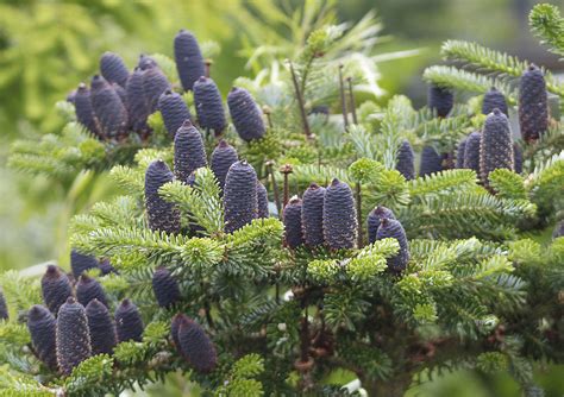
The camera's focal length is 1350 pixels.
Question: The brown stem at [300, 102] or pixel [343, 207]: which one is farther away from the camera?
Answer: brown stem at [300, 102]

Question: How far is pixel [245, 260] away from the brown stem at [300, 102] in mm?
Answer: 302

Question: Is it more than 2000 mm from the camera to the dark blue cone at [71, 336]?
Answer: no

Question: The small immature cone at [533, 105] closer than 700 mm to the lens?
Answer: no

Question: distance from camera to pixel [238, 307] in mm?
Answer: 1075

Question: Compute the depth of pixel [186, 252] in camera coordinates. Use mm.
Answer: 910

